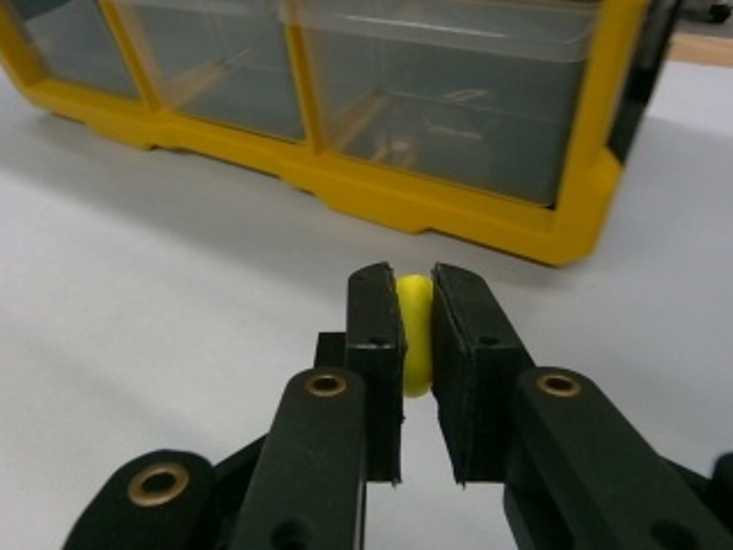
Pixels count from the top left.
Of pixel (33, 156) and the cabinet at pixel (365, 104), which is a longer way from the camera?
Pixel (33, 156).
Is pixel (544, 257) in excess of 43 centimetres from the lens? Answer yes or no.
No.
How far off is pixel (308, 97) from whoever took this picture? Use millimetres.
225 millimetres.
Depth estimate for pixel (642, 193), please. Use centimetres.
24.2 centimetres.
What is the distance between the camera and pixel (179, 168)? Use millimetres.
299 millimetres.
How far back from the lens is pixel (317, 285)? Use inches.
8.7 inches.
